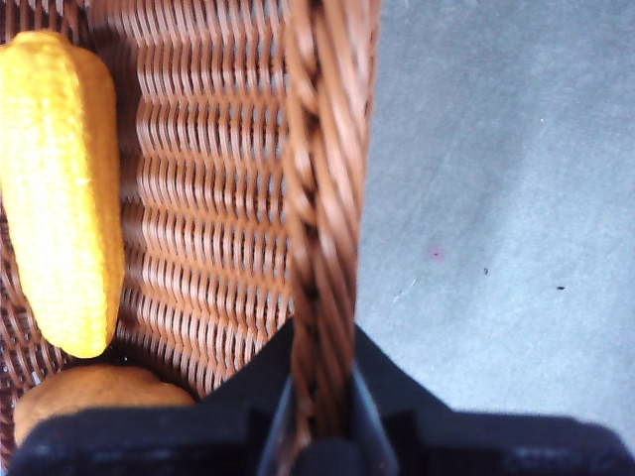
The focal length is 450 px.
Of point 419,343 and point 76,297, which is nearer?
point 76,297

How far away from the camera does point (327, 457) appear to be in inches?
2.85

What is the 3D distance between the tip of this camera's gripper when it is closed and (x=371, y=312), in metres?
0.212

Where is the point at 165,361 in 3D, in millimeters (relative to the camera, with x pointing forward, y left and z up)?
(201, 72, -56)

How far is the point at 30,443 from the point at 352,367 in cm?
5.8

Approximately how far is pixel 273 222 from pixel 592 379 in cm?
30.2

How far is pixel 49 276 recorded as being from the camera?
18.5 centimetres

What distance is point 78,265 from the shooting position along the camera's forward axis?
0.185m

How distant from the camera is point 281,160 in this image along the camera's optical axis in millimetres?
157

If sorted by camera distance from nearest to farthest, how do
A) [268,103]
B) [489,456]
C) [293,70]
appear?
[489,456] < [293,70] < [268,103]

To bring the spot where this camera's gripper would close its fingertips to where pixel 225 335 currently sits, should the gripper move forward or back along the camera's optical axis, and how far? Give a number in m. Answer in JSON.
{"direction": "forward", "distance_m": 0.047}

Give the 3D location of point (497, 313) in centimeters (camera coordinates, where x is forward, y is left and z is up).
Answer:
(33.5, -12.9, -5.8)

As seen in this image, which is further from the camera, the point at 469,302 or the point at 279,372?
the point at 469,302

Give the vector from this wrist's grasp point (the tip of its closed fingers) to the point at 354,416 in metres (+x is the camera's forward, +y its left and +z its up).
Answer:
(-0.048, -0.006, -0.009)

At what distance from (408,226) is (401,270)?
1.31 inches

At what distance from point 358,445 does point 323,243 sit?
0.038m

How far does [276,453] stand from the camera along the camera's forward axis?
0.228 feet

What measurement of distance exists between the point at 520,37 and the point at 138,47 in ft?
0.846

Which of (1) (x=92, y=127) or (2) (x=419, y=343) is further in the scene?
(2) (x=419, y=343)

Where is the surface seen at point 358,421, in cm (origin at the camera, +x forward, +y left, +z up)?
(8.3, -0.6, -3.4)

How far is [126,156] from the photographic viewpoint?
0.636 ft

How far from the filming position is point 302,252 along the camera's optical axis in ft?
0.310

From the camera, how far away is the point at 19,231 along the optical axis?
7.05 inches

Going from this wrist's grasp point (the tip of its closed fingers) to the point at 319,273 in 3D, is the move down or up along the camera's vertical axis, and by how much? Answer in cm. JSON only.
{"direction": "up", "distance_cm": 1.8}

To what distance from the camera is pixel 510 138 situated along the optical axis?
1.056 ft

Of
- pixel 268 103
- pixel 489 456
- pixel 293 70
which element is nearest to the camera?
pixel 489 456

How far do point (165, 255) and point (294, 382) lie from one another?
0.121 meters
